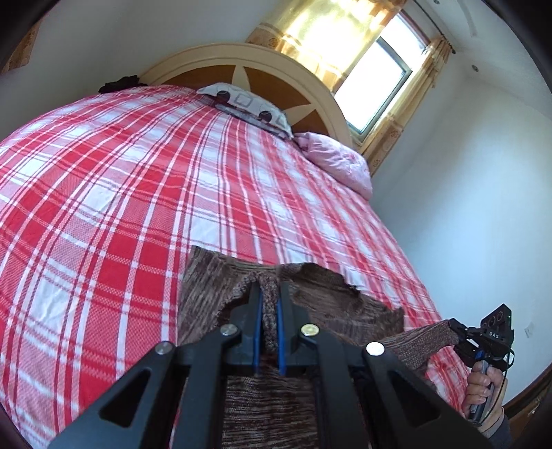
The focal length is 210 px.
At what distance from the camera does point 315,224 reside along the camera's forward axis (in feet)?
1.709

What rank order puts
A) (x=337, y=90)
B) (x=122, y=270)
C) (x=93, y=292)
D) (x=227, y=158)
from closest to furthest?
(x=93, y=292) → (x=122, y=270) → (x=227, y=158) → (x=337, y=90)

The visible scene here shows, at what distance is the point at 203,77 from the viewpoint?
107.9 centimetres

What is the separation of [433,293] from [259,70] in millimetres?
2095

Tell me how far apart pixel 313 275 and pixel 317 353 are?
0.251m

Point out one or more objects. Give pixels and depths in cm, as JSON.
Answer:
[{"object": "headboard", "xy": [262, 69], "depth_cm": 110.0}, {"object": "red plaid bed", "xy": [121, 207], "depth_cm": 22.8}, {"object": "brown sweater", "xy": [321, 311], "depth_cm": 28.2}]

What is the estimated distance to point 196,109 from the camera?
2.585ft

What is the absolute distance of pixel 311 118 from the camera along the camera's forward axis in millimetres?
1374

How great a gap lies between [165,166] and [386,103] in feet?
6.205

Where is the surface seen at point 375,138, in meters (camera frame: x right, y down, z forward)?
(0.894, -0.804, 1.472)

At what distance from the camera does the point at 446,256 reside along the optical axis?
124.5cm

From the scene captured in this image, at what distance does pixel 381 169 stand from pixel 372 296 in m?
1.786

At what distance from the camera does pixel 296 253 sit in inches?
14.52

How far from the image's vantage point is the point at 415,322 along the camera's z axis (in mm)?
438

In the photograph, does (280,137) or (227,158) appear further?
(280,137)

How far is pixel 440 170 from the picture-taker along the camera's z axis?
1428mm

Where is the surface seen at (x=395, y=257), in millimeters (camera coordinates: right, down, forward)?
(516, 95, 745)

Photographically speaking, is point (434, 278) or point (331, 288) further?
point (434, 278)
